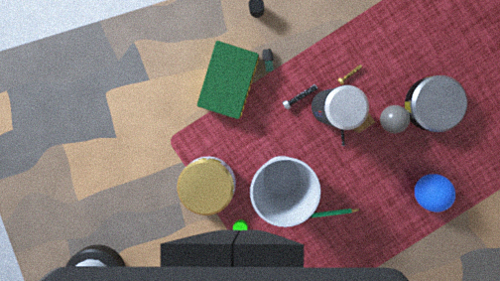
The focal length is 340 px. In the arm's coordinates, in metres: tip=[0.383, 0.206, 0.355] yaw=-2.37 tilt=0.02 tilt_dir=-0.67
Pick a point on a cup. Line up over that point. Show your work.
Cup: pixel (285, 192)
Where the gripper would land: (259, 146)
Error right in the image ≈ 0.042 m
Error up in the image ≈ -0.072 m
Image right, in the arm's axes = (cos(yaw), sin(yaw)) = (cos(-2.37), sin(-2.37)) = (-0.717, -0.697)
Image up, in the arm's axes = (-sin(yaw), cos(yaw)) = (0.697, -0.717)
Move = error right × image right + error up × image up = 0.042 × (-0.717, -0.697) + (-0.072) × (0.697, -0.717) = (-0.080, 0.022) m
Target = tip + move = (0.383, 0.206) + (-0.080, 0.022) = (0.303, 0.228) m
Length of the move = √((-0.080)² + 0.022²) = 0.083 m
Lined up before the move (within 0.02 m)? 0.083 ≥ 0.02, so no
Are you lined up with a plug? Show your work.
Plug: pixel (268, 59)
Where the gripper would land: (259, 146)
Error right in the image ≈ 0.013 m
Error up in the image ≈ 0.135 m
Image right, in the arm's axes = (cos(yaw), sin(yaw)) = (cos(-2.37), sin(-2.37)) = (-0.717, -0.697)
Image up, in the arm's axes = (-sin(yaw), cos(yaw)) = (0.697, -0.717)
Move = error right × image right + error up × image up = 0.013 × (-0.717, -0.697) + 0.135 × (0.697, -0.717) = (0.085, -0.106) m
Target = tip + move = (0.383, 0.206) + (0.085, -0.106) = (0.468, 0.100) m
Length of the move = √(0.085² + (-0.106)²) = 0.136 m
Lined up (within 0.02 m)? 0.136 ≥ 0.02, so no
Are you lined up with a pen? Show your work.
Pen: pixel (333, 212)
Where the gripper would land: (259, 146)
Error right in the image ≈ 0.120 m
Error up in the image ≈ -0.104 m
Image right, in the arm's axes = (cos(yaw), sin(yaw)) = (cos(-2.37), sin(-2.37)) = (-0.717, -0.697)
Image up, in the arm's axes = (-sin(yaw), cos(yaw)) = (0.697, -0.717)
Move = error right × image right + error up × image up = 0.120 × (-0.717, -0.697) + (-0.104) × (0.697, -0.717) = (-0.159, -0.009) m
Target = tip + move = (0.383, 0.206) + (-0.159, -0.009) = (0.224, 0.197) m
Length of the move = √((-0.159)² + (-0.009)²) = 0.159 m
Lined up (within 0.02 m)? 0.159 ≥ 0.02, so no
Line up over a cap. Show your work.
Cap: pixel (240, 225)
Where the gripper would land: (259, 146)
Error right in the image ≈ -0.027 m
Error up in the image ≈ -0.124 m
Image right, in the arm's axes = (cos(yaw), sin(yaw)) = (cos(-2.37), sin(-2.37)) = (-0.717, -0.697)
Image up, in the arm's axes = (-sin(yaw), cos(yaw)) = (0.697, -0.717)
Move = error right × image right + error up × image up = -0.027 × (-0.717, -0.697) + (-0.124) × (0.697, -0.717) = (-0.067, 0.108) m
Target = tip + move = (0.383, 0.206) + (-0.067, 0.108) = (0.316, 0.314) m
Length of the move = √((-0.067)² + 0.108²) = 0.127 m
Lined up before the move (within 0.02 m)? 0.127 ≥ 0.02, so no
